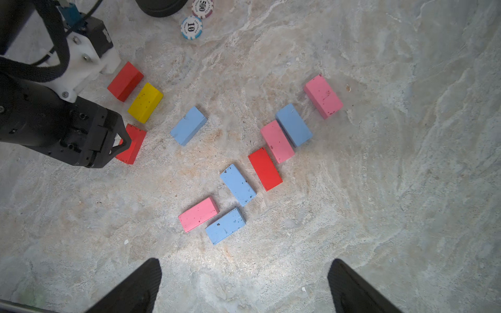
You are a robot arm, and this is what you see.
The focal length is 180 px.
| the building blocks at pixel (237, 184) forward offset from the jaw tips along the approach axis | 174mm |
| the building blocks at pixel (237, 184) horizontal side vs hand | left |
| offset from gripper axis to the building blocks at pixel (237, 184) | left 11mm; down 63mm |
